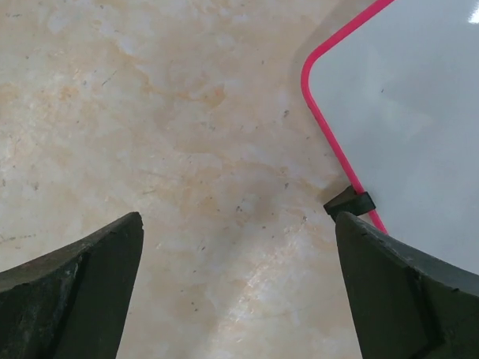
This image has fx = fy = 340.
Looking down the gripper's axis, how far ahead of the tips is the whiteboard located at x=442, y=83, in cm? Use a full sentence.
The forward distance from the fingertips along the approach axis to the whiteboard located at x=442, y=83 is 7.9 centimeters.
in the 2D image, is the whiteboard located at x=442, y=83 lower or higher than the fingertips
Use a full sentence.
In the 2D image, the whiteboard located at x=442, y=83 appears higher than the fingertips.
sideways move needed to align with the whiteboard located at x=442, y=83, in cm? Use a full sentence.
The sideways correction needed to align the end effector with the whiteboard located at x=442, y=83 is 11.2 centimeters right.
